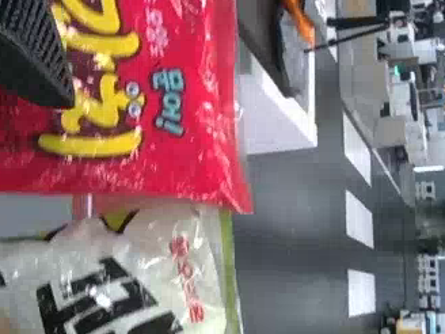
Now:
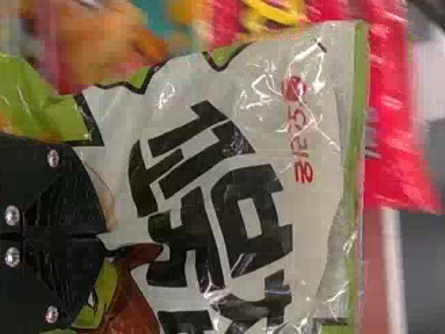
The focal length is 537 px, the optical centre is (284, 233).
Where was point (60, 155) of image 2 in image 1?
moved
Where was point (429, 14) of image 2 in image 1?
[252, 49]
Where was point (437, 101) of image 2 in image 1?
[256, 137]
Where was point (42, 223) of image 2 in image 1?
moved
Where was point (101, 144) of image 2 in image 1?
moved
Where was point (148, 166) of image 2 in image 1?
moved
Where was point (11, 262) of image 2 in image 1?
moved
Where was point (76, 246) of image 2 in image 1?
moved
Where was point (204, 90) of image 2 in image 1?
moved
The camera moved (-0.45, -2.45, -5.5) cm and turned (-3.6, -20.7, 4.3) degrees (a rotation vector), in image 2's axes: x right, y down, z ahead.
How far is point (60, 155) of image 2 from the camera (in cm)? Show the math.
In image 1: it moved, so can't triangulate
Depth by eye: about 14.6 cm
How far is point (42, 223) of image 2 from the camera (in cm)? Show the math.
In image 1: it moved, so can't triangulate
Depth by eye: about 14.2 cm
